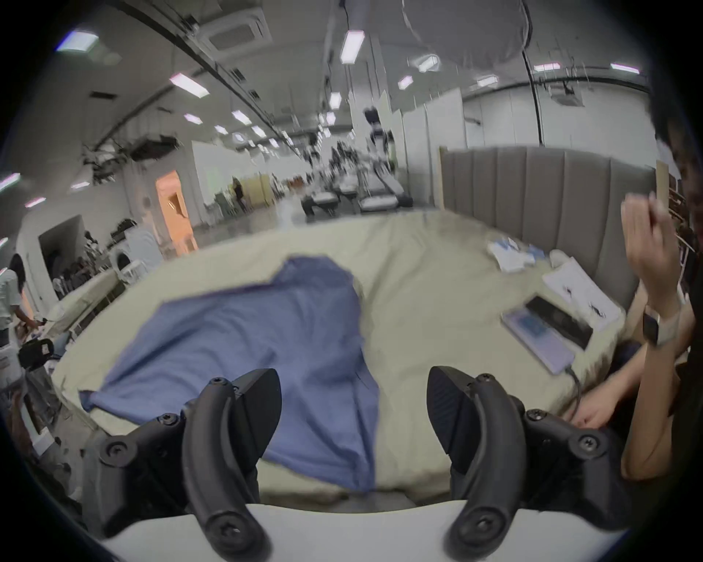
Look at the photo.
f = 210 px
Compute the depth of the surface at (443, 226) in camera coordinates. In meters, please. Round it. It's 0.81m away.
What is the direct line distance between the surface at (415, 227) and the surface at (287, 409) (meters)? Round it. That's roughly 0.80m.
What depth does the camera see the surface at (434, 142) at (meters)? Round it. I'd say 2.64m.
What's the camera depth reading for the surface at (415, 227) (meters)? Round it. It's about 0.83m away.
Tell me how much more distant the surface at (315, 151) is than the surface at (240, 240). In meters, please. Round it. Something like 2.33m.
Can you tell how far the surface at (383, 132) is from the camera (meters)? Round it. About 2.08m.
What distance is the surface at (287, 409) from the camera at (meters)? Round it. 0.23m.
